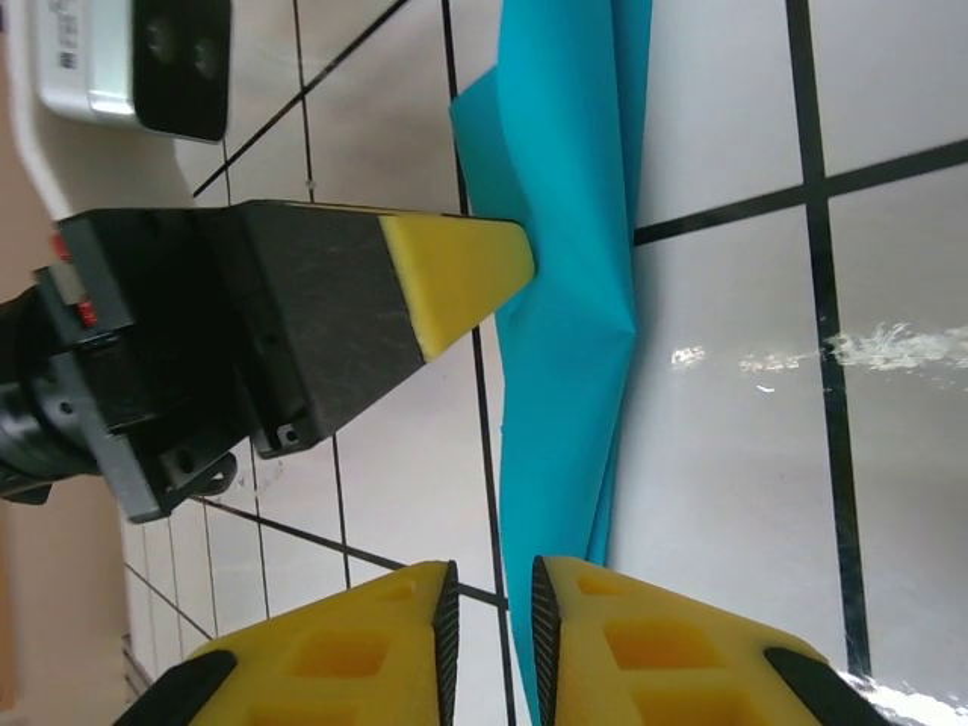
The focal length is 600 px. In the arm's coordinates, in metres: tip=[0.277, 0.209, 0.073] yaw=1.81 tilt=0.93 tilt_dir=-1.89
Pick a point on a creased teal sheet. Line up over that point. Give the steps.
Creased teal sheet: pixel (549, 124)
Going straight down, the gripper lands at: (702, 515)
Offset right in the image ≈ -0.023 m
Offset up in the image ≈ 0.088 m
Image right, in the arm's axes = (cos(yaw), sin(yaw)) = (cos(1.81), sin(1.81)) = (-0.237, 0.972)
Image up, in the arm's axes = (-sin(yaw), cos(yaw)) = (-0.972, -0.237)
Move = offset right × image right + offset up × image up = -0.023 × (-0.237, 0.972) + 0.088 × (-0.972, -0.237) = (-0.080, -0.043) m
Target = tip + move = (0.277, 0.209) + (-0.080, -0.043) = (0.197, 0.166) m
Distance to move = √((-0.080)² + (-0.043)²) = 0.091 m
Lined up already (within 0.02 m)? 0.091 ≥ 0.02, so no
